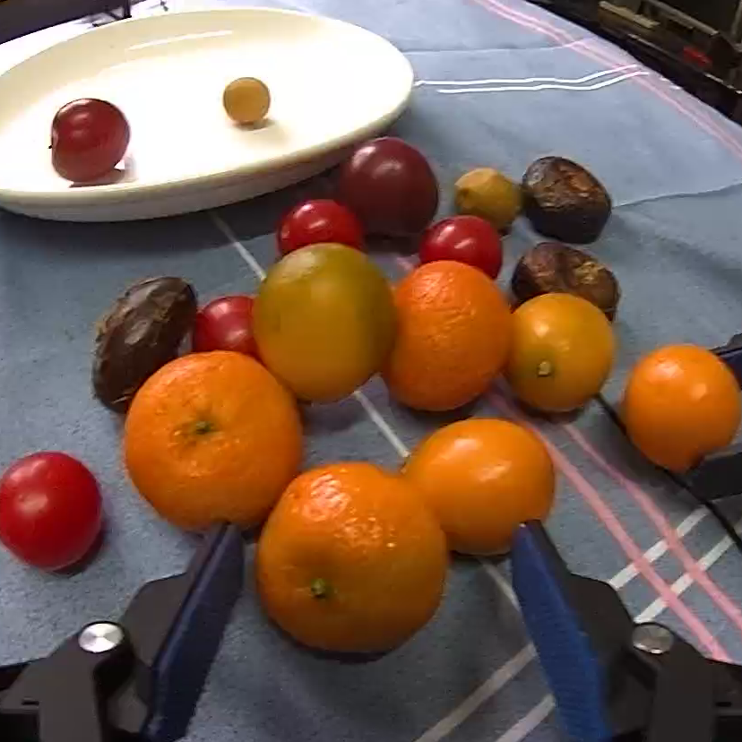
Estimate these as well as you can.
Grasp planning: width of the orange?
(a) 2.9 inches
(b) 0.9 inches
(c) 0.5 inches
(d) 1.6 inches
(d) 1.6 inches
Checking: how far is the orange from my camera right now?
(a) 4.1 inches
(b) 7.4 inches
(a) 4.1 inches
